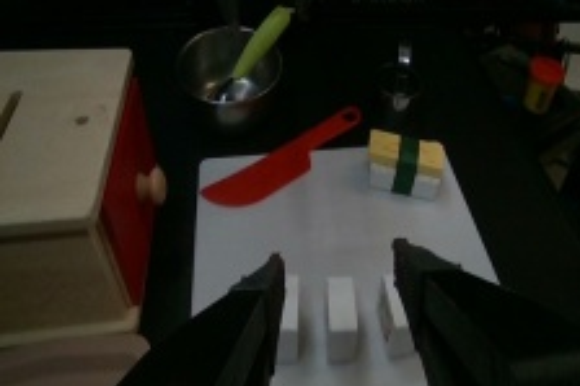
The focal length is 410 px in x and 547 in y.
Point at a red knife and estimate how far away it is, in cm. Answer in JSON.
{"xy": [291, 161], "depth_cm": 44.2}
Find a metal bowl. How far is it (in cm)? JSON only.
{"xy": [203, 66], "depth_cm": 49.1}
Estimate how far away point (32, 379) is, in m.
0.297
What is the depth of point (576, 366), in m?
0.073
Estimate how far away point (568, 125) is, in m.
0.839
